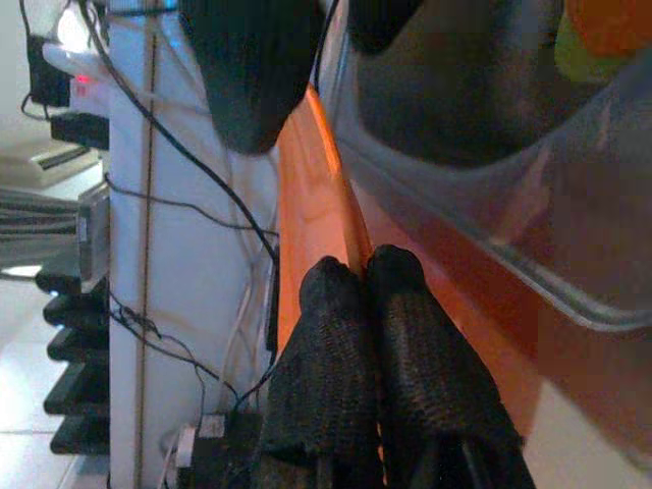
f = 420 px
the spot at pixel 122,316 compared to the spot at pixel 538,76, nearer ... The spot at pixel 538,76.
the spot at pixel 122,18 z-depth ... 0.409 meters.
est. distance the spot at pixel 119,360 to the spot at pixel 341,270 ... 0.577 meters.
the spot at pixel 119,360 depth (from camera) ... 0.561 meters.
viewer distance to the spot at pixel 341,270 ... 0.087 meters.
